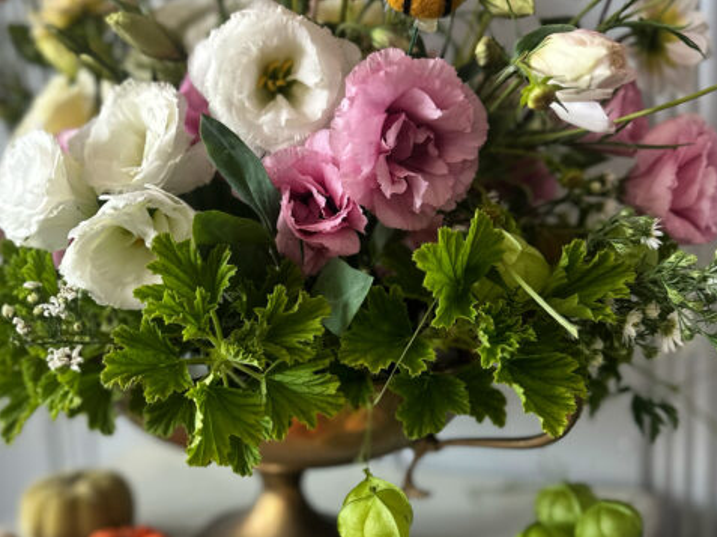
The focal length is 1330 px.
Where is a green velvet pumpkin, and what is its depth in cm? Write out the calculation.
Pixel: (72, 510)
Edges: (21, 531), (128, 488)
Apparent size = √((128 − 21)² + (531 − 488)²) = 115 px
True size ≈ 6.3 cm
Distance from the camera = focal length × true size / apparent size = 1330 × 6.3 / 115 = 72.9 cm
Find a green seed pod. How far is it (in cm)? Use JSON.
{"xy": [376, 519], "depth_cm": 51.5}
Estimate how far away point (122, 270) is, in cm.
54.7
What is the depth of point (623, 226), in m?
0.54
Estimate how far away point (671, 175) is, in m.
0.58
